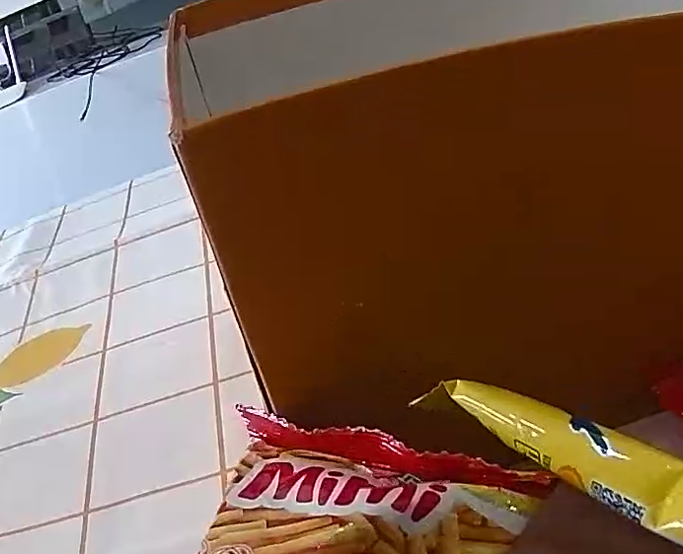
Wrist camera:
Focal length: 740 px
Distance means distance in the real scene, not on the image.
Judging from the image, how far is the spot at pixel column 128, row 358 from the spot at pixel column 614, row 253? Reply in plain English.
Answer: roughly 19.7 cm
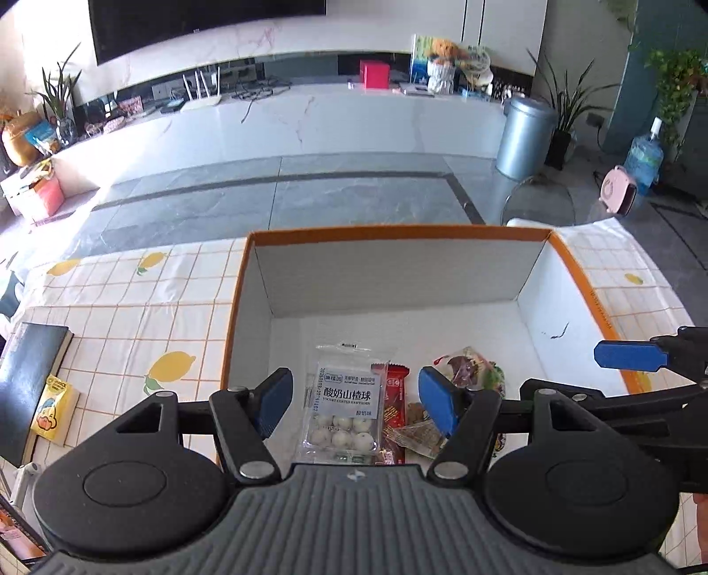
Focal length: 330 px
Judging from the image, how far is the spot at pixel column 208, row 212 from the spot at pixel column 618, row 264? Reply in plain English.
Answer: roughly 128.4 cm
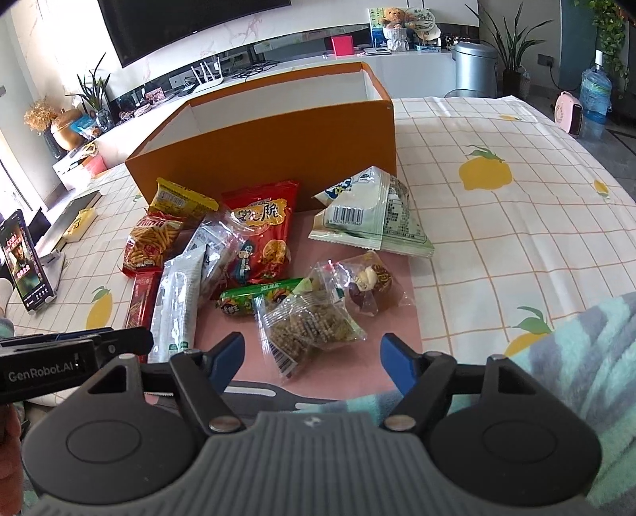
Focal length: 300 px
Judging from the image, how far is the spot at pixel column 140, row 235 from the spot at pixel column 91, row 100? Reply in plain English.
Answer: roughly 215.5 cm
